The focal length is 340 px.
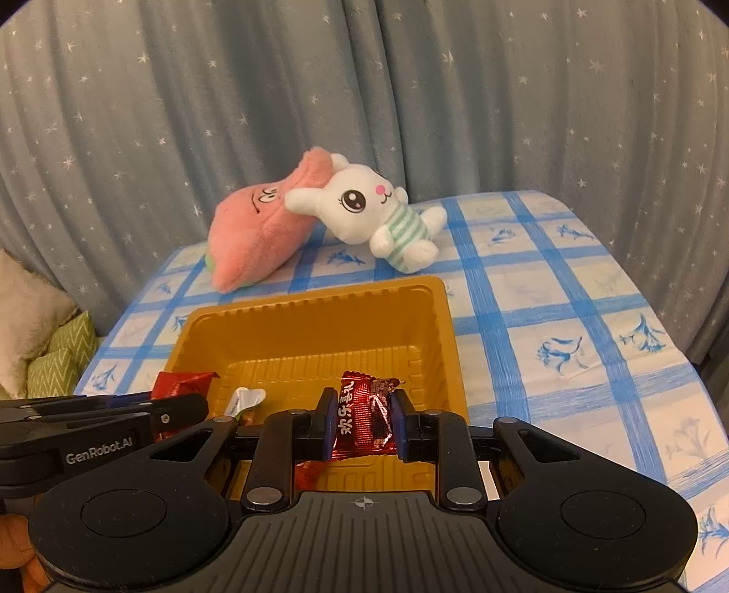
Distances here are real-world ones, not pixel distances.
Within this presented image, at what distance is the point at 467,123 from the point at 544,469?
569 mm

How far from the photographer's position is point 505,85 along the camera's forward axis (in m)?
0.481

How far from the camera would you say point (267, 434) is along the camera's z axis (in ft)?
0.260

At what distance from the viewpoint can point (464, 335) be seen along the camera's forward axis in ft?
1.108

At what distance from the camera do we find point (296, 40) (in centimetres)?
39.7

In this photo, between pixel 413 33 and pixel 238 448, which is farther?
pixel 413 33

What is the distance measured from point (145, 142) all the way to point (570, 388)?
824mm

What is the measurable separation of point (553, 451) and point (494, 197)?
1.878 feet

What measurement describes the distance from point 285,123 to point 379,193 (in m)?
0.379

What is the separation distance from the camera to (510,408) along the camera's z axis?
26.6 centimetres

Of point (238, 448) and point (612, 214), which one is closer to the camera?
point (238, 448)

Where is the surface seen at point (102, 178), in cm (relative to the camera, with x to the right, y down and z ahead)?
(-62.6, -32.8, 58.5)

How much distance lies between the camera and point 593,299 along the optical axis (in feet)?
1.074

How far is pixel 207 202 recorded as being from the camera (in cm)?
65.3

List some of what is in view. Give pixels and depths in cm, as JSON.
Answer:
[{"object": "dark red foil candy", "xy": [365, 418], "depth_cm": 13.1}, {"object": "blue-checked tablecloth", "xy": [570, 319], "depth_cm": 31.7}, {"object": "white-wrapped sweet", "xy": [244, 402], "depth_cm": 29.3}]

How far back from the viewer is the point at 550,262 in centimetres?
39.2

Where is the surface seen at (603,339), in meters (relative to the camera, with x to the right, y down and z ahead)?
(0.244, 0.024, 0.286)

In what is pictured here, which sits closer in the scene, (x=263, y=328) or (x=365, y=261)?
(x=263, y=328)
